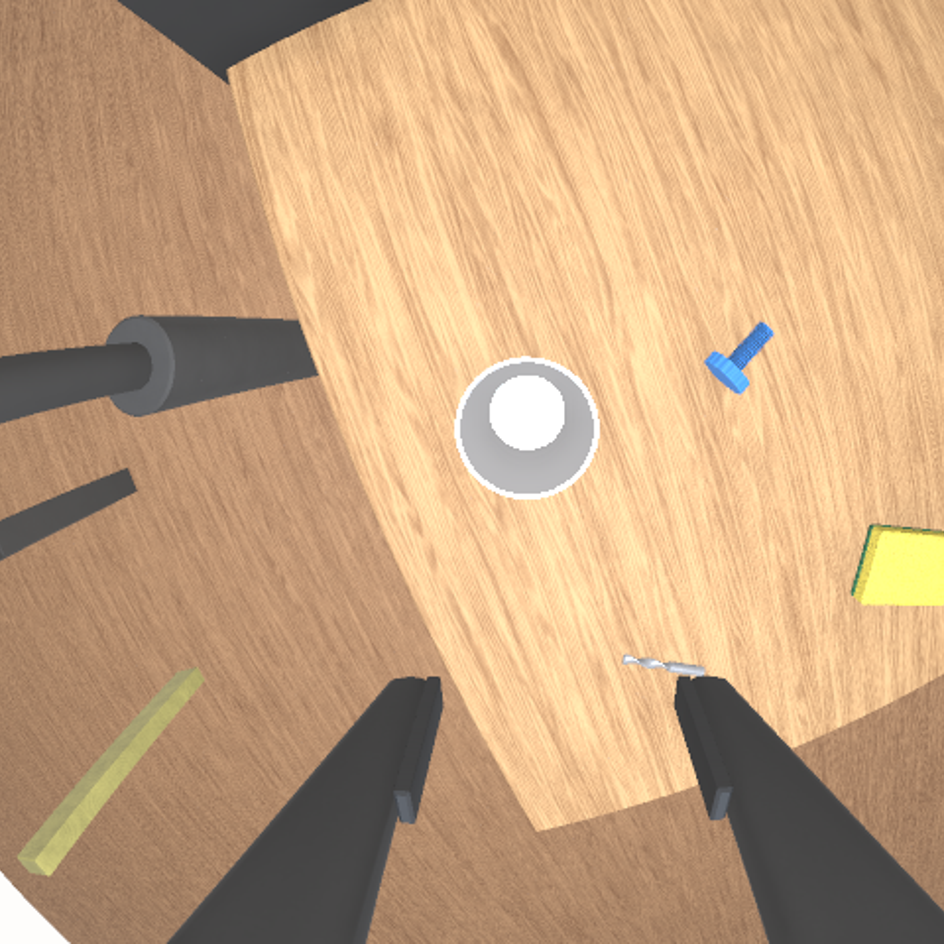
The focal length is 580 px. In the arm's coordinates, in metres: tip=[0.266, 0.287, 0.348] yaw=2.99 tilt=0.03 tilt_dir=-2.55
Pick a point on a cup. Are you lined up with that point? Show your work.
Cup: pixel (528, 427)
Spot straight below the gripper: (535, 411)
Offset right in the image ≈ -0.005 m
Offset up in the image ≈ -0.012 m
Image right, in the arm's axes = (cos(yaw), sin(yaw)) = (cos(2.99), sin(2.99)) = (-0.989, 0.151)
Image up, in the arm's axes = (-sin(yaw), cos(yaw)) = (-0.151, -0.989)
Move = offset right * image right + offset up * image up = -0.005 * (-0.989, 0.151) + (-0.012) * (-0.151, -0.989) = (0.007, 0.011) m
Goal = tip + move = (0.266, 0.287) + (0.007, 0.011) = (0.273, 0.298) m
Length of the move = sqrt(0.007^2 + 0.011^2) = 0.013 m
Lined up (within 0.02 m)? 0.013 < 0.02, so yes
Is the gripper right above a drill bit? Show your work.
Drill bit: pixel (665, 665)
Spot straight below the gripper: (535, 411)
Offset right in the image ≈ 0.119 m
Offset up in the image ≈ -0.228 m
Image right, in the arm's axes = (cos(yaw), sin(yaw)) = (cos(2.99), sin(2.99)) = (-0.989, 0.151)
Image up, in the arm's axes = (-sin(yaw), cos(yaw)) = (-0.151, -0.989)
Move = offset right * image right + offset up * image up = 0.119 * (-0.989, 0.151) + (-0.228) * (-0.151, -0.989) = (-0.083, 0.243) m
Goal = tip + move = (0.266, 0.287) + (-0.083, 0.243) = (0.183, 0.530) m
Length of the move = sqrt((-0.083)^2 + 0.243^2) = 0.257 m
Lined up (within 0.02 m)? 0.257 >= 0.02, so no
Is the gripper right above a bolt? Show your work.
Bolt: pixel (738, 358)
Spot straight below the gripper: (535, 411)
Offset right in the image ≈ 0.155 m
Offset up in the image ≈ 0.046 m
Image right, in the arm's axes = (cos(yaw), sin(yaw)) = (cos(2.99), sin(2.99)) = (-0.989, 0.151)
Image up, in the arm's axes = (-sin(yaw), cos(yaw)) = (-0.151, -0.989)
Move = offset right * image right + offset up * image up = 0.155 * (-0.989, 0.151) + 0.046 * (-0.151, -0.989) = (-0.160, -0.022) m
Goal = tip + move = (0.266, 0.287) + (-0.160, -0.022) = (0.106, 0.265) m
Length of the move = sqrt((-0.160)^2 + (-0.022)^2) = 0.162 m
Lined up (within 0.02 m)? 0.162 >= 0.02, so no
